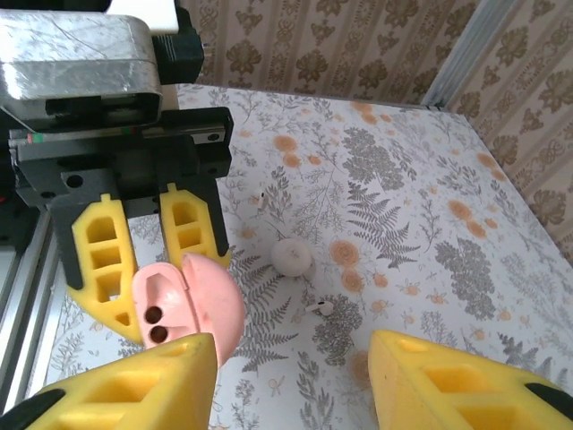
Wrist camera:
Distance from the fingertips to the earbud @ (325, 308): 315 mm.
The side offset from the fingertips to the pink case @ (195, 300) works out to 39 mm to the left.
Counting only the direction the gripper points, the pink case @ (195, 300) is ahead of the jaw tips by 45 mm.
